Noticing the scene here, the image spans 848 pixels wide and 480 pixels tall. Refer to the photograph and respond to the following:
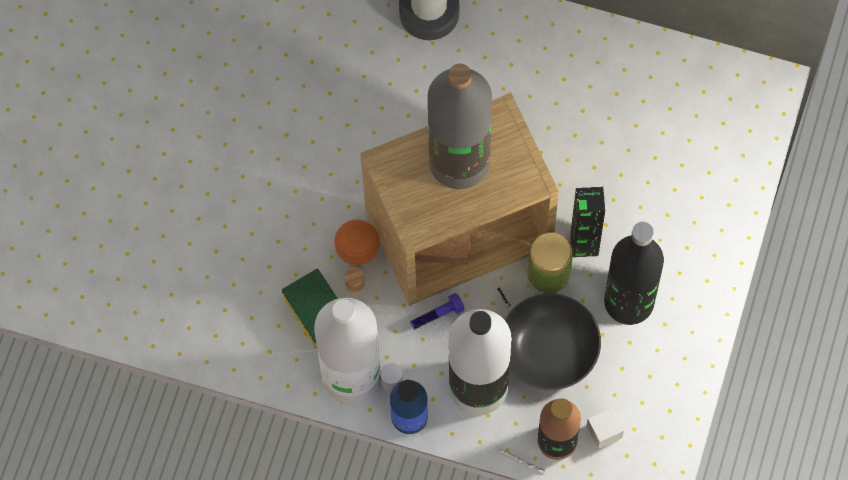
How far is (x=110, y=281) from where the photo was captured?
396.6 cm

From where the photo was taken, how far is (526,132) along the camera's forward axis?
378.9 cm

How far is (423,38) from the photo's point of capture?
4088mm

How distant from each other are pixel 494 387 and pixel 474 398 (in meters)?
0.048

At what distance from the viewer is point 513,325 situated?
3914 mm

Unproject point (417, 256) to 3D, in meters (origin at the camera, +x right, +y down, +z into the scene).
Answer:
(-0.010, 0.025, 3.937)

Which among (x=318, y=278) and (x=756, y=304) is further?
(x=756, y=304)

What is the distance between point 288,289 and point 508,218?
352 millimetres

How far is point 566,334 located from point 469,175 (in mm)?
346

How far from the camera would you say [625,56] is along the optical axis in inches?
160.78

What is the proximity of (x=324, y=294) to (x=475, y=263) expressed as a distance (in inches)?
9.21

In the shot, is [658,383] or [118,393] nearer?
[658,383]

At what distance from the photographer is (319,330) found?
367.7 centimetres

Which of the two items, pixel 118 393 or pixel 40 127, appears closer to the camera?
pixel 40 127

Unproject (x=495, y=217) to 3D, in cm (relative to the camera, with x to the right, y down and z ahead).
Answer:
(10.2, -3.2, 374.8)

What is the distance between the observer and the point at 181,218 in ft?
13.121

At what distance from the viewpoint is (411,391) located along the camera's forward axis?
3.758 meters

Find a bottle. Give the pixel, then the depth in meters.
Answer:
[459,127], 3.544 meters
